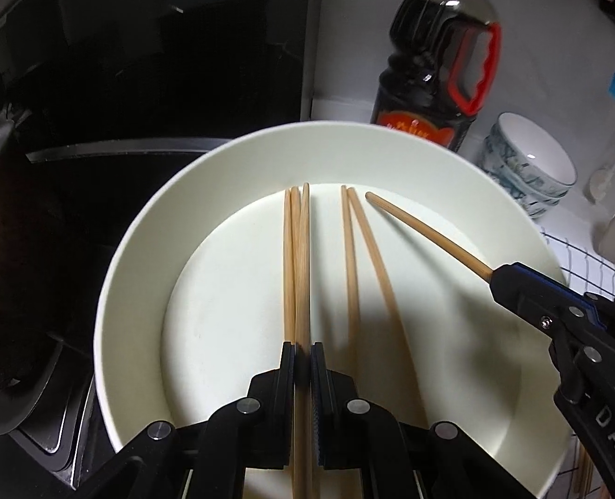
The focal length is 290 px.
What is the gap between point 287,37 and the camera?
0.199 metres

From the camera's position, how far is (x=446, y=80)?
0.193m

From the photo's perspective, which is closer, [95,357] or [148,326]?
[95,357]

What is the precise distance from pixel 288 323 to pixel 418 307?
9.1 cm

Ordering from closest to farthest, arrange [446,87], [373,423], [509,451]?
[373,423]
[509,451]
[446,87]

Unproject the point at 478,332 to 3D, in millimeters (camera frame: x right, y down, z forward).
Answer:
(127, 58, 176)

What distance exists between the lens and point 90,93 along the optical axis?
243mm

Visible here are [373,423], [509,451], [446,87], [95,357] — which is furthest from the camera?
[446,87]

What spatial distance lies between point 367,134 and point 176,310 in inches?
7.43

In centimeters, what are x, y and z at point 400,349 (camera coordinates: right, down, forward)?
(5.9, 6.2, 16.6)

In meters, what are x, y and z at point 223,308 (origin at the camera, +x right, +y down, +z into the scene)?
(-0.053, 0.037, 0.173)

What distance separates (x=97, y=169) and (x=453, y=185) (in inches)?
15.87

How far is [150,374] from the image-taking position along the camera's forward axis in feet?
0.436

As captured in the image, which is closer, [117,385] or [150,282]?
[117,385]

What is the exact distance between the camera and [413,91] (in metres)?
0.206

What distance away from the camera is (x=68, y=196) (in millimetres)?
264

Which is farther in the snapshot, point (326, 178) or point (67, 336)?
point (326, 178)

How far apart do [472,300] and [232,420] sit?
0.193 metres

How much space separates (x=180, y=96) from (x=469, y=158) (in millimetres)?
355

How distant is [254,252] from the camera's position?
19.8cm

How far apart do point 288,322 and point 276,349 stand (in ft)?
0.060

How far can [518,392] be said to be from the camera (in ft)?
0.485

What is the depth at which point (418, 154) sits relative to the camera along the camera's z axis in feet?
0.688
